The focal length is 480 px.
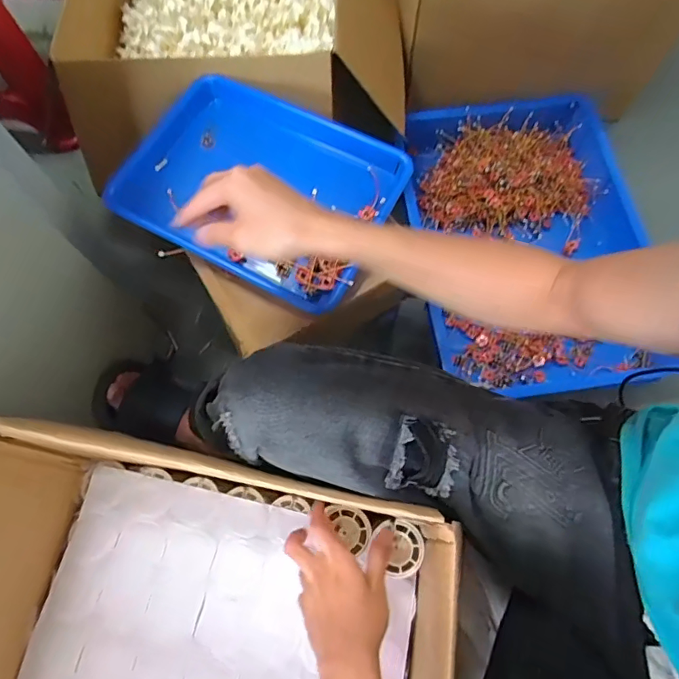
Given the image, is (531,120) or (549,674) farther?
(531,120)

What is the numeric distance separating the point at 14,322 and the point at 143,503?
273mm

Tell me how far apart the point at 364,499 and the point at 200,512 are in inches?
10.06

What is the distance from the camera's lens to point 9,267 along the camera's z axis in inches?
22.65

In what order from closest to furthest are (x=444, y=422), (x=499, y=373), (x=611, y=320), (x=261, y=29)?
(x=611, y=320)
(x=444, y=422)
(x=499, y=373)
(x=261, y=29)

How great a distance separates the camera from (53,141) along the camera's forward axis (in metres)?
1.068

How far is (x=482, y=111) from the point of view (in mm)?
991

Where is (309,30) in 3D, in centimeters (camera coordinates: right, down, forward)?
(-5.8, -59.5, 93.2)

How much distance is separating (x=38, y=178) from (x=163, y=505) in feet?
1.344

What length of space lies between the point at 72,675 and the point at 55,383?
1.119 feet

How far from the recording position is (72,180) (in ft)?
3.434

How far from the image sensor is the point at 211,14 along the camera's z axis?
3.164 feet

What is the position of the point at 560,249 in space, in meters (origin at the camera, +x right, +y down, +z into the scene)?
(0.447, -0.181, 0.979)

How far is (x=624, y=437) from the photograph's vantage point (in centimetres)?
49.7

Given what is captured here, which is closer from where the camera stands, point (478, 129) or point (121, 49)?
point (121, 49)

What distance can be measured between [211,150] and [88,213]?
1.712ft

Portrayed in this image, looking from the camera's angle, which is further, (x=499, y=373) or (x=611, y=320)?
(x=499, y=373)

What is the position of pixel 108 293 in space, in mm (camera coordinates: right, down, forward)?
(-322, -64, 675)

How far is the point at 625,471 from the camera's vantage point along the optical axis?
0.474 meters

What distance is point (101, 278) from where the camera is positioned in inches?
25.86

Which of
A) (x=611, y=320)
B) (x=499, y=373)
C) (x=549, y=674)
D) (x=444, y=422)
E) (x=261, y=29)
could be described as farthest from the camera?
(x=261, y=29)

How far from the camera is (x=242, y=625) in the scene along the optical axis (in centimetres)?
52.3

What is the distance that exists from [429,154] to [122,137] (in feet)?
2.033
